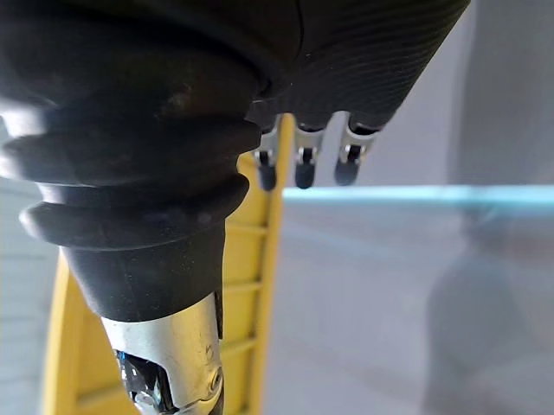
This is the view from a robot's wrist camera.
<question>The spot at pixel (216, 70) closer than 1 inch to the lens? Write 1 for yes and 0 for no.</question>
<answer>0</answer>
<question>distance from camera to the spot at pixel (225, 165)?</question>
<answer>2.7 inches</answer>
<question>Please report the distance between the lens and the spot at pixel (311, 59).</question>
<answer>2.8 inches</answer>
